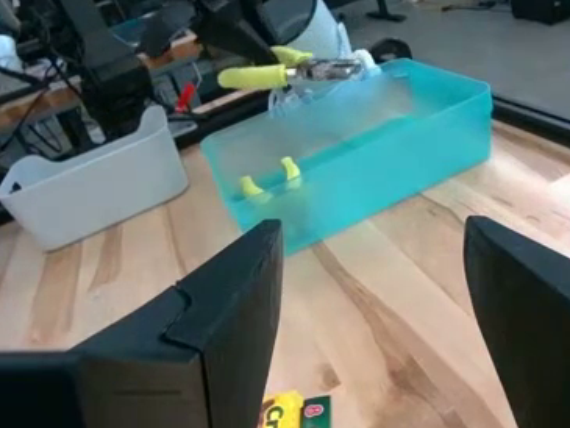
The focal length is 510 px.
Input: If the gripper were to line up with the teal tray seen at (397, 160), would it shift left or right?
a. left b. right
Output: b.
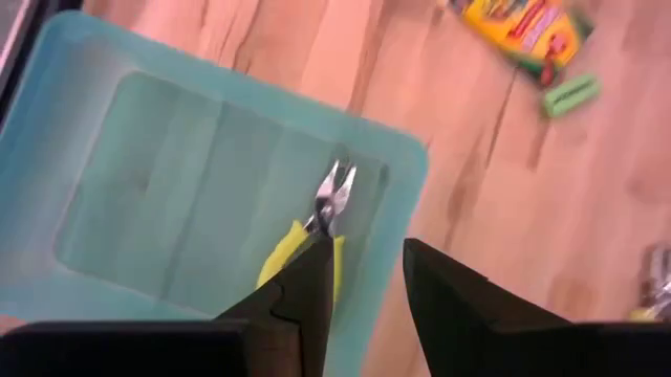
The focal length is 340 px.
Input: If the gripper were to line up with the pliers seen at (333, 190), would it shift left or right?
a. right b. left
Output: b.
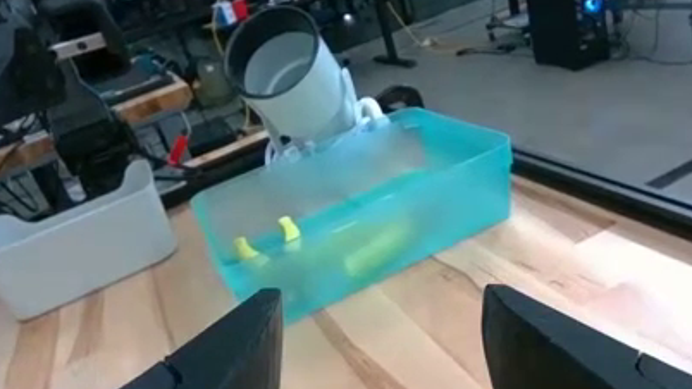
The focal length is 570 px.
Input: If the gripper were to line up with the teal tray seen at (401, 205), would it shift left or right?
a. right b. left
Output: a.
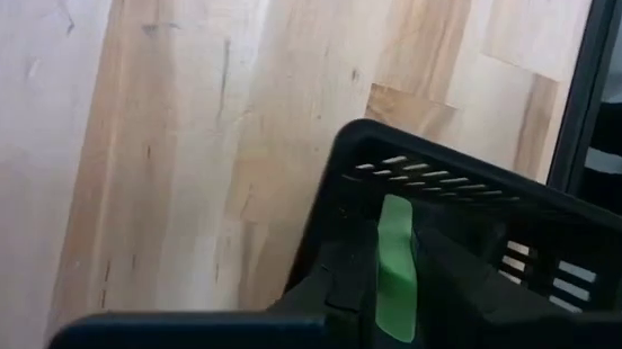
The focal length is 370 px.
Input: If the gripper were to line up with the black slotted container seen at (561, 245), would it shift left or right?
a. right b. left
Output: a.
